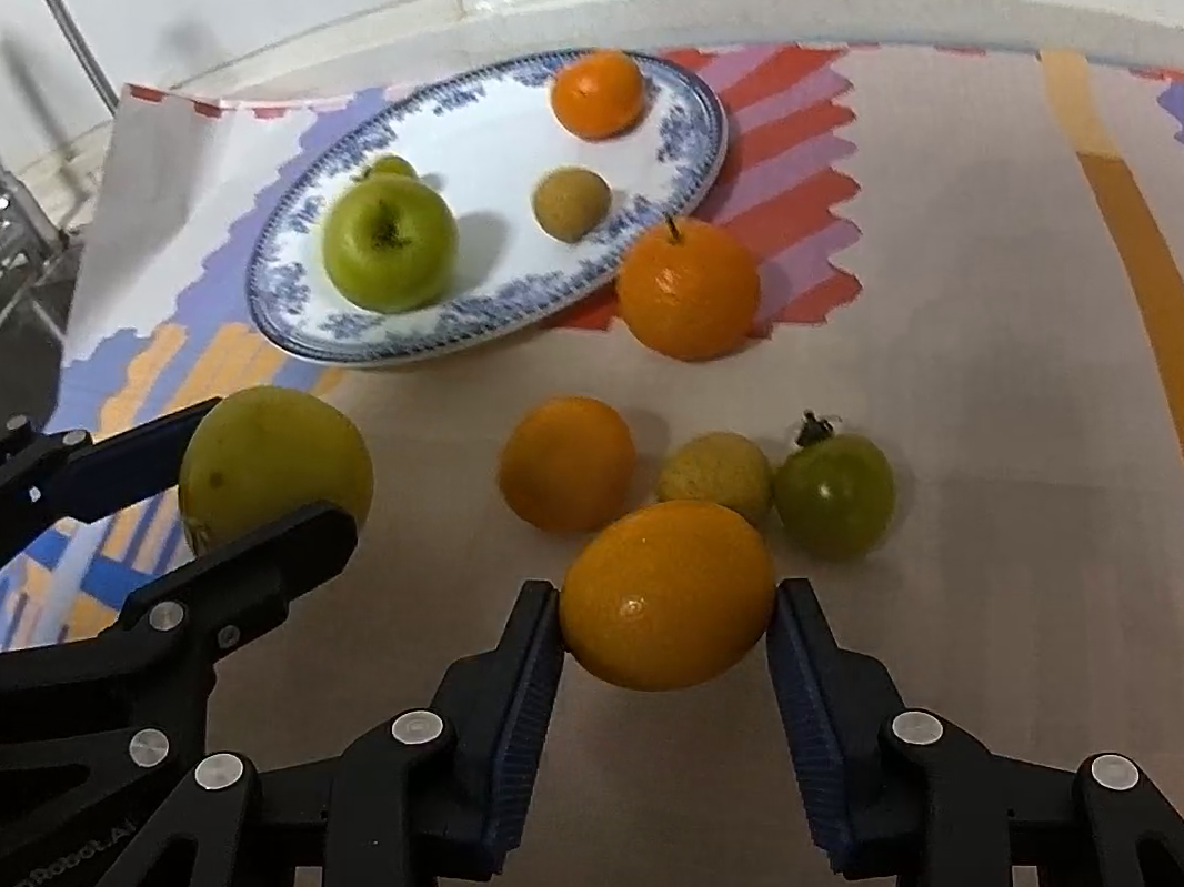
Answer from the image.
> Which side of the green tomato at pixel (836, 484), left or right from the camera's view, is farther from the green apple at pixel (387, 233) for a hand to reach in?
Right
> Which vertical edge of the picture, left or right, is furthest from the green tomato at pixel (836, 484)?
Left
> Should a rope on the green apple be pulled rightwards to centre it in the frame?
Yes
